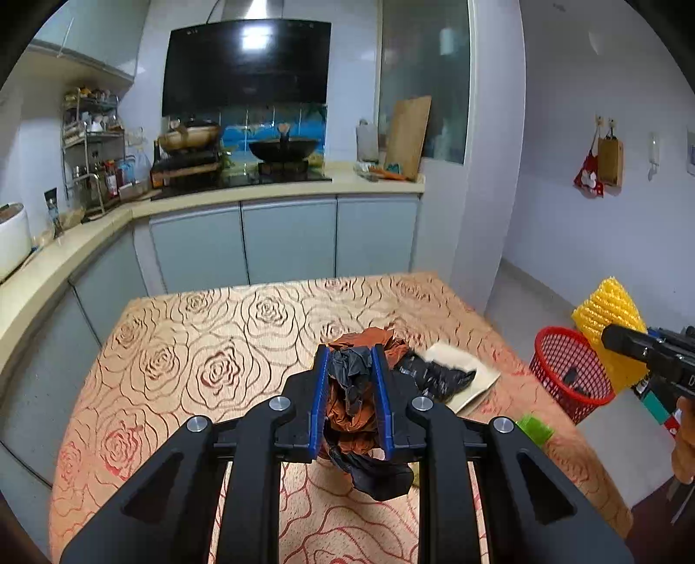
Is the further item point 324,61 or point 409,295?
point 324,61

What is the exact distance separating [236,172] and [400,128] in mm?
815

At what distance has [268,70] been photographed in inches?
37.11

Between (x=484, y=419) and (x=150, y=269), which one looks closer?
(x=484, y=419)

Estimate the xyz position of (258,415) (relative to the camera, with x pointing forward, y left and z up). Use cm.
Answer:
(7.0, 2.6, -3.8)

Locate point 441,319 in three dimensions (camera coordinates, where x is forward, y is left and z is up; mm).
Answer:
(421, -156, -50)

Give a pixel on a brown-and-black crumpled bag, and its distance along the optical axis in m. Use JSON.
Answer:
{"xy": [352, 390], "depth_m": 0.113}

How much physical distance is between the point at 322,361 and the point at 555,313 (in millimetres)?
2221

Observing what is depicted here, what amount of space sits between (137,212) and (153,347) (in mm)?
699

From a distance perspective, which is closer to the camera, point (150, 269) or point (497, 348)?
point (497, 348)

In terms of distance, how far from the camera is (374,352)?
0.113 metres

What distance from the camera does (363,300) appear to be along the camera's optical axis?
1.517 feet

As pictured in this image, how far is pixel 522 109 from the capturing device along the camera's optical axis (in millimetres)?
720

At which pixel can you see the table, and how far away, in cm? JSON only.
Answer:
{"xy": [182, 346], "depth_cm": 33.0}

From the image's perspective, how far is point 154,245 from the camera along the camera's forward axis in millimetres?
799

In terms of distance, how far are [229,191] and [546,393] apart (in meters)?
1.001

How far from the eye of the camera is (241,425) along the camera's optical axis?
2.56 inches

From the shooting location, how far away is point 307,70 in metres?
1.007

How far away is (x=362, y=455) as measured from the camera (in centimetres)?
11.1
